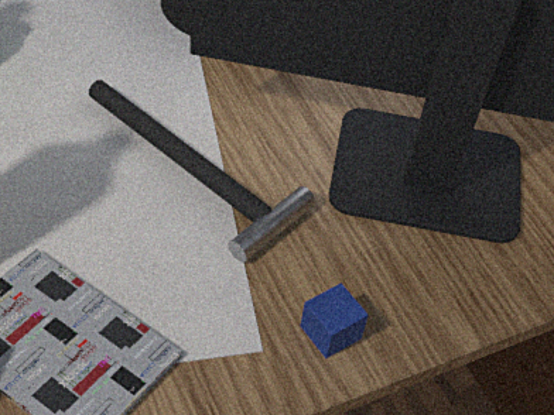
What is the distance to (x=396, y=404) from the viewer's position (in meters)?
1.58

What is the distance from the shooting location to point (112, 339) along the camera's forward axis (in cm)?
83.0

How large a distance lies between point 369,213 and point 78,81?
1.287 ft

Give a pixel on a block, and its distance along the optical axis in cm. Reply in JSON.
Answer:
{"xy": [334, 321], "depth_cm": 82.4}

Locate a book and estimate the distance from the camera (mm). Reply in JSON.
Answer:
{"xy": [61, 350], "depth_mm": 818}

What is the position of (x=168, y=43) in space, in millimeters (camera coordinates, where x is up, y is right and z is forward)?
(210, -138, 1128)

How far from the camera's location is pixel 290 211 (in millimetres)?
932

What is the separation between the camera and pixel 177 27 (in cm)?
114.6

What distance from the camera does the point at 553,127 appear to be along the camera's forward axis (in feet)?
3.58

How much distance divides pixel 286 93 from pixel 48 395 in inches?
19.10

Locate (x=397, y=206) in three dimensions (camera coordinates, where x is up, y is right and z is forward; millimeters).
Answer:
(1, 136, 970)

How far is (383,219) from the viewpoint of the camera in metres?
0.96

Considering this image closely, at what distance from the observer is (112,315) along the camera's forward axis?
2.778 ft

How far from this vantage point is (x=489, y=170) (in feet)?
3.34
